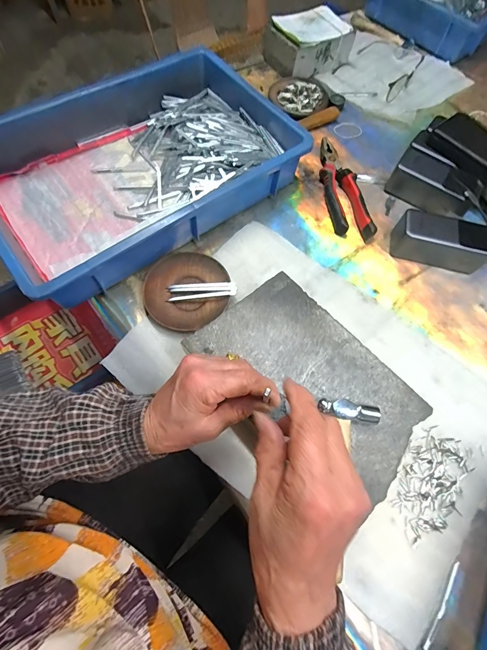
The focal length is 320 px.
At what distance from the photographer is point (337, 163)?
1.771 ft

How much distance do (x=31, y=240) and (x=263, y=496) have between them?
465 millimetres

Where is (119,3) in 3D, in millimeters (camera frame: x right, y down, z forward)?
(-587, -1520, 1554)

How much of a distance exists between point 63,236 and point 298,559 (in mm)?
476

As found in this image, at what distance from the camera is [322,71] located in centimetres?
65.6

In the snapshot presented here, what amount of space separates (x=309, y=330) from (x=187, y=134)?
0.383m

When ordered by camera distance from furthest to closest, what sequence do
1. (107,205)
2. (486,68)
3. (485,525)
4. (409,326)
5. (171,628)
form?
(486,68)
(107,205)
(409,326)
(485,525)
(171,628)

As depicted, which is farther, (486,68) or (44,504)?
(486,68)

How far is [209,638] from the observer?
319 millimetres

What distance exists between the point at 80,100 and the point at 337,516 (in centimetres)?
59.6

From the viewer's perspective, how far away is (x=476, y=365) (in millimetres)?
417

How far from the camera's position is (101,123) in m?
0.519

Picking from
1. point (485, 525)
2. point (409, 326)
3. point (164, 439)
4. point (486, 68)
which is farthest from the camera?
point (486, 68)

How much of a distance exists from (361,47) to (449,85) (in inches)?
7.99

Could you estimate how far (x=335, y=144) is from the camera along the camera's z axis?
22.78 inches

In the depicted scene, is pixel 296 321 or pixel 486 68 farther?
pixel 486 68

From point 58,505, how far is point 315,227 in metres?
0.496

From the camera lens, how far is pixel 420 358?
419 millimetres

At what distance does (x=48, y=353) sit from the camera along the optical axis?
68.7 centimetres

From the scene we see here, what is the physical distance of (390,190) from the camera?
1.759ft

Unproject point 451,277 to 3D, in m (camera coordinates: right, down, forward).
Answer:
(0.310, -0.070, 0.477)

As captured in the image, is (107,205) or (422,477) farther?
(107,205)

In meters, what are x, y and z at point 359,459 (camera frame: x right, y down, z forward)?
(0.114, 0.132, 0.312)
